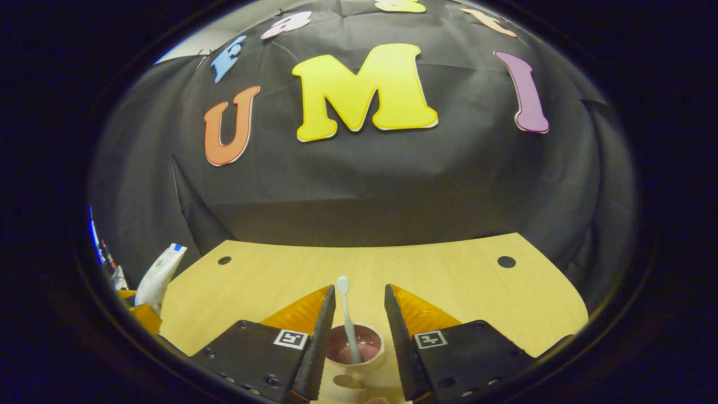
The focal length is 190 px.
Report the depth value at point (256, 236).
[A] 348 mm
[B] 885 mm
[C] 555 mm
C
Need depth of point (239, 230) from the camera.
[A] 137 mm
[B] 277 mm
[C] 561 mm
C
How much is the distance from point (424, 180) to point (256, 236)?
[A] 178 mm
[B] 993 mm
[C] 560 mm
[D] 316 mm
C
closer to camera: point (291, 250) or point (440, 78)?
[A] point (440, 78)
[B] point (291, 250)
A
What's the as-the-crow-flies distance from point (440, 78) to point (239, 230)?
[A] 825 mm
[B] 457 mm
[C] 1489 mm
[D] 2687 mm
A
